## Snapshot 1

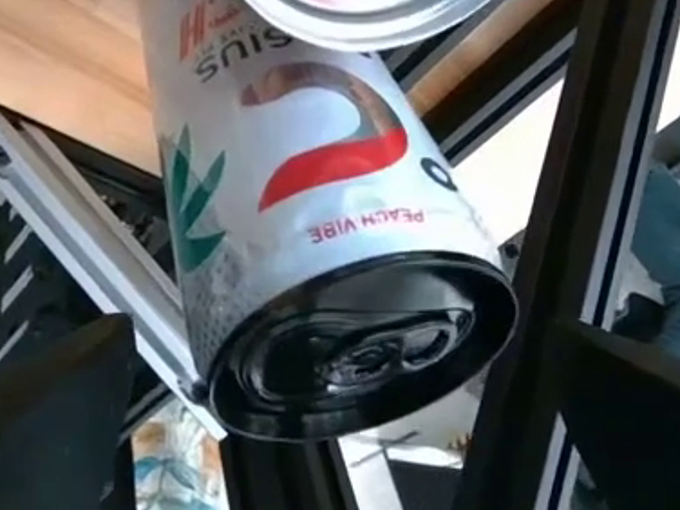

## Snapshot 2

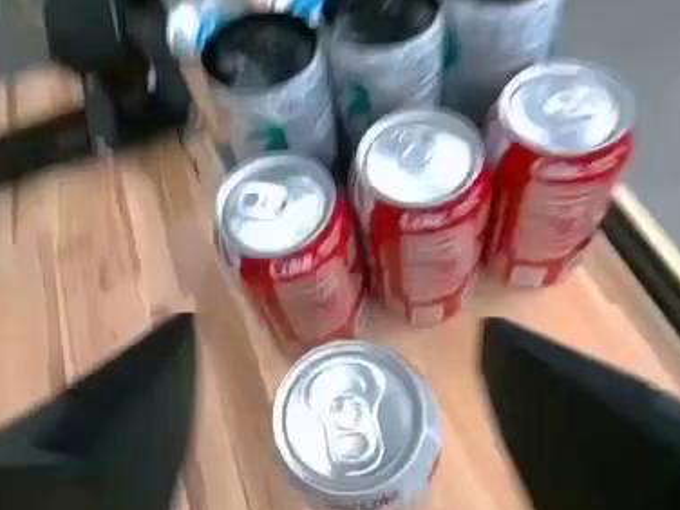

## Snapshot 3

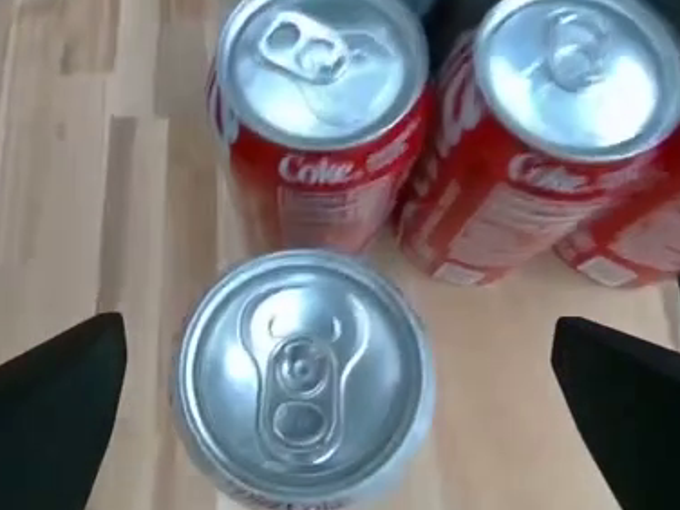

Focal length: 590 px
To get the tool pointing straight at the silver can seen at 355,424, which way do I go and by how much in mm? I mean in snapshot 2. 10mm right, 81mm down
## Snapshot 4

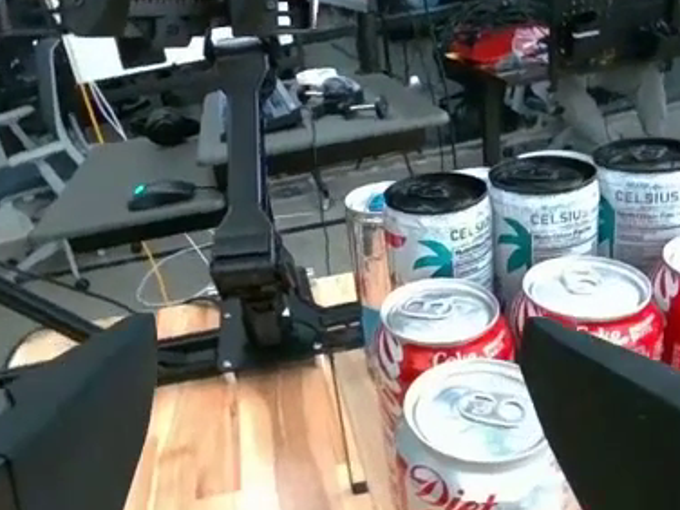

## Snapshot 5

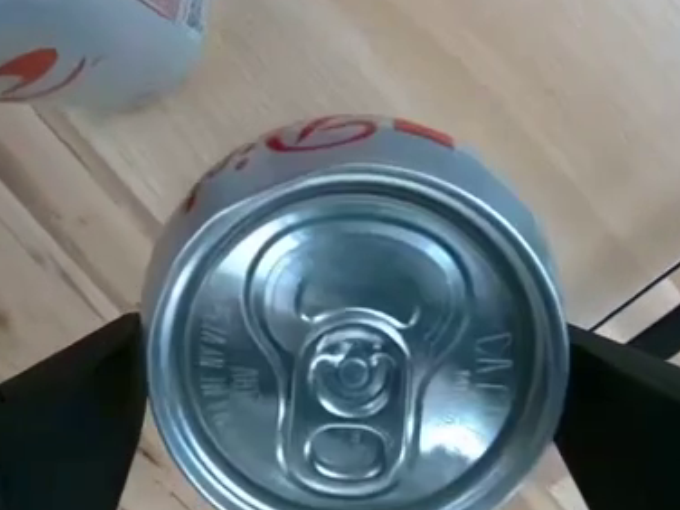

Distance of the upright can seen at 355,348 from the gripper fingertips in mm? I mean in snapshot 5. ~19mm
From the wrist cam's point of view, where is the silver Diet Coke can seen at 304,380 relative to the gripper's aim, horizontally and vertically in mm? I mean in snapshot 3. 9mm left, 19mm down
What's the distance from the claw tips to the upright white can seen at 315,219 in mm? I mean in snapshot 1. ~31mm
